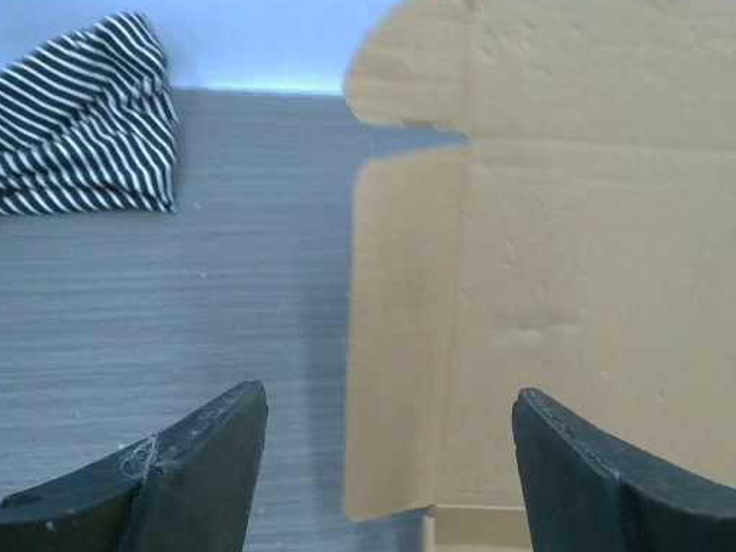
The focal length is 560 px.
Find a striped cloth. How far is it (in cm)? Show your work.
Location: (68, 132)
Opposite edges: (52, 40), (56, 213)
Size in pixels = √((56 − 52)² + (213 − 40)²) = 173 px
True size ≈ 14.3 cm
Distance from the camera = focal length × true size / size in pixels = 560 × 14.3 / 173 = 46.3 cm
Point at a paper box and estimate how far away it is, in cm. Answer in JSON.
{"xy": [629, 247], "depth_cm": 22.1}
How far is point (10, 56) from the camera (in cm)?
52.3
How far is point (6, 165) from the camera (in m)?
0.420
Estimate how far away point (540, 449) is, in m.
0.124
